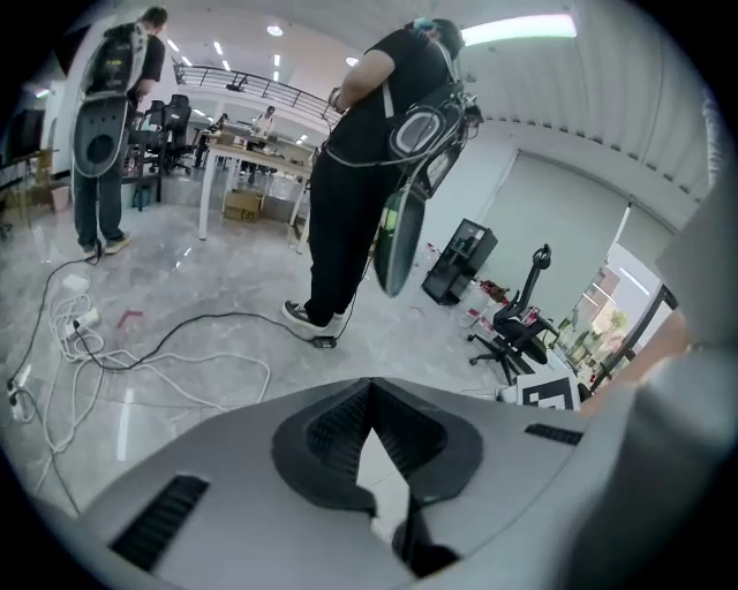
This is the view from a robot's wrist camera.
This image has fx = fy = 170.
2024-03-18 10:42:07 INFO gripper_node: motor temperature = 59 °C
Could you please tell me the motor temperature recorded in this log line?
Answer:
59 °C
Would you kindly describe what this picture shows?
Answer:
A fisheye view from a gripper shows a bright indoor workspace with people standing on a shiny grey floor, cables, tables and office chairs.
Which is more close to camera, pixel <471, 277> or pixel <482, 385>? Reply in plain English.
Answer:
Pixel <482, 385> is closer.
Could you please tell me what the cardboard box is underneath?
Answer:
The cardboard box is under a table with white legs.
